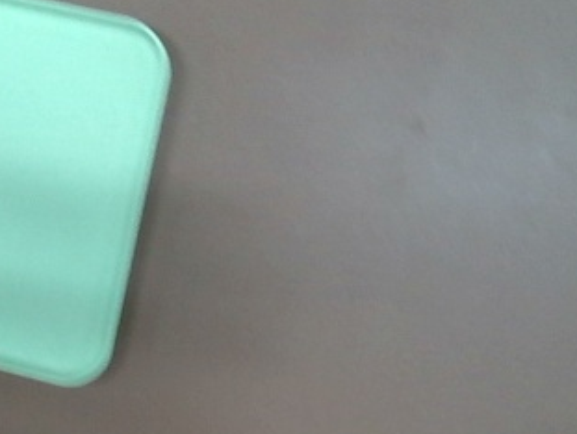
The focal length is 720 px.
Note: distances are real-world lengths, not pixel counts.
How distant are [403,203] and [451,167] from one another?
0.039 m

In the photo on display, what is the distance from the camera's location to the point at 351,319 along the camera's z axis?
0.519 m

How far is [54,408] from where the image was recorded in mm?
521

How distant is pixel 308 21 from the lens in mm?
504

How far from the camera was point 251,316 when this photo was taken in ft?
1.700

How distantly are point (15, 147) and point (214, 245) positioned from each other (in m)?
0.160

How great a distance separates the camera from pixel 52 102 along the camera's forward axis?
19.78 inches

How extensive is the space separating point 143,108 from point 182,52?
0.047 meters

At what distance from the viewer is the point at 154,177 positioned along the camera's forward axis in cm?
51.0

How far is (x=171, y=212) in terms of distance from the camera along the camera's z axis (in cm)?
51.2

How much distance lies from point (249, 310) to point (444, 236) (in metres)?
0.145

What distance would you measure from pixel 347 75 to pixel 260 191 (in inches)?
3.86

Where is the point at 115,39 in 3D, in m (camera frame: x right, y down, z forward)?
(-0.120, -0.123, 0.500)

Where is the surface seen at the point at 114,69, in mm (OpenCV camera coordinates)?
(-122, -103, 502)

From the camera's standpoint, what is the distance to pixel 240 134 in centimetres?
50.9

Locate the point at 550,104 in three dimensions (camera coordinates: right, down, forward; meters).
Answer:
(0.171, -0.073, 0.510)

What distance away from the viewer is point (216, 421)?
523mm

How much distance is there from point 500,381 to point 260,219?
20.5 cm
